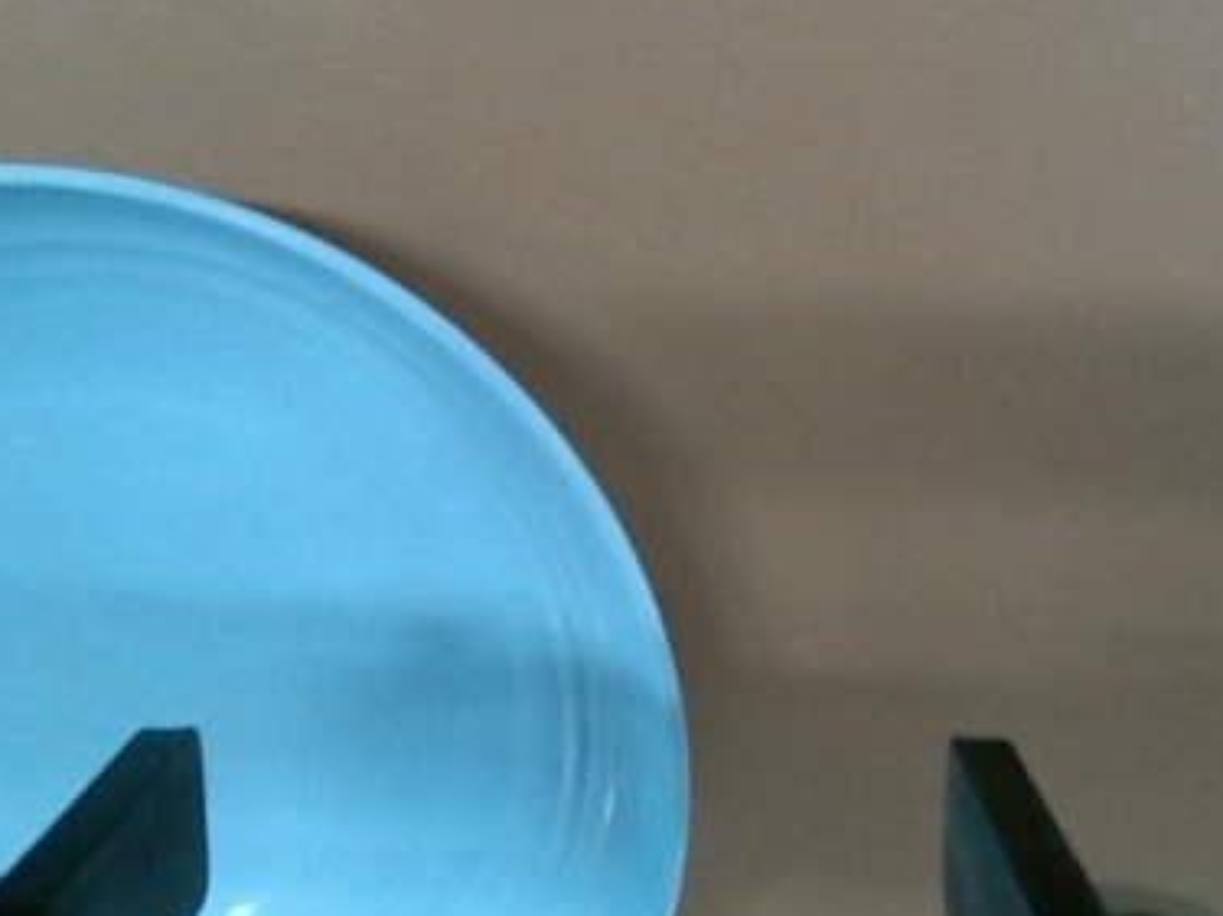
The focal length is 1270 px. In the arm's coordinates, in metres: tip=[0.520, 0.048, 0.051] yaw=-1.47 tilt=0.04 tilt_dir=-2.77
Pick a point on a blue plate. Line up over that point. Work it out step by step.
Blue plate: at (21, 464)
Going straight down, the gripper lands at: (599, 626)
Error right in the image ≈ -0.097 m
Error up in the image ≈ 0.027 m
Image right, in the arm's axes = (cos(yaw), sin(yaw)) = (cos(-1.47), sin(-1.47)) = (0.101, -0.995)
Image up, in the arm's axes = (-sin(yaw), cos(yaw)) = (0.995, 0.101)
Move = error right × image right + error up × image up = -0.097 × (0.101, -0.995) + 0.027 × (0.995, 0.101) = (0.017, 0.099) m
Goal = tip + move = (0.520, 0.048) + (0.017, 0.099) = (0.537, 0.147) m
Distance to move = √(0.017² + 0.099²) = 0.100 m
Lined up before the move (within 0.02 m)? 0.100 ≥ 0.02, so no
